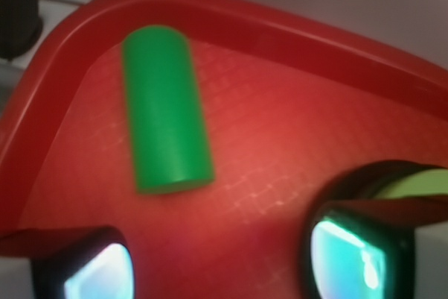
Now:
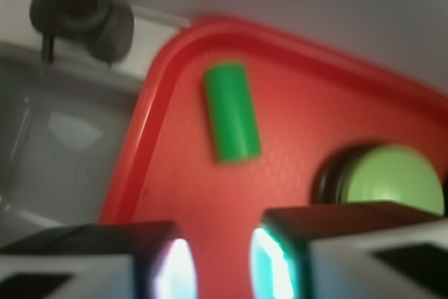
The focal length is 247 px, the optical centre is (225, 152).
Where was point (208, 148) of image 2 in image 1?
[125, 171]
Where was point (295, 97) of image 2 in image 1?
[266, 95]
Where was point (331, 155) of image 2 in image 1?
[328, 183]
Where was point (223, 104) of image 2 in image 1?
[142, 98]
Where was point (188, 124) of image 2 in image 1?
[97, 135]
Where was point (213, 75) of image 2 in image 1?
[132, 57]
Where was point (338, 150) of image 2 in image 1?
[340, 176]
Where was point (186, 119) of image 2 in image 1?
[94, 127]
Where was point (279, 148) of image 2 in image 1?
[242, 173]
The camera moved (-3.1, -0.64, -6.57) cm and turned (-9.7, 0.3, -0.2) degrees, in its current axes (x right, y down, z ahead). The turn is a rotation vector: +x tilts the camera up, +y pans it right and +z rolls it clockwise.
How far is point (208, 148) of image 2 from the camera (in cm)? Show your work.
Match in image 1: (125, 171)
Lens distortion: small
Without the rotation = (125, 171) rotated by (9.7, -0.3, 0.2) degrees = (123, 129)
Parallax in x = 123 - 208 = -85 px
Pixels from centre = 123 - 225 = -102 px
Depth = (focal length * move right - pixels from centre * move ahead) / parallax = (247 * (-3.1) - (-102) * (-6.57)) / (-85) = (-765.7 - 670.14) / (-85) = -1435.84 / (-85) = 16.9 cm
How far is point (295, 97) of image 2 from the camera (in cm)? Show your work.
Match in image 1: (266, 95)
Lens distortion: small
Without the rotation = (266, 95) rotated by (9.7, -0.3, 0.2) degrees = (267, 49)
Parallax in y = 49 - 97 = -48 px
Pixels from centre = 49 - 152 = -103 px
Depth = (focal length * move down - pixels from centre * move ahead) / parallax = (247 * (-0.64) - (-103) * (-6.57)) / (-48) = (-158.08 - 676.71) / (-48) = -834.79 / (-48) = 17.4 cm
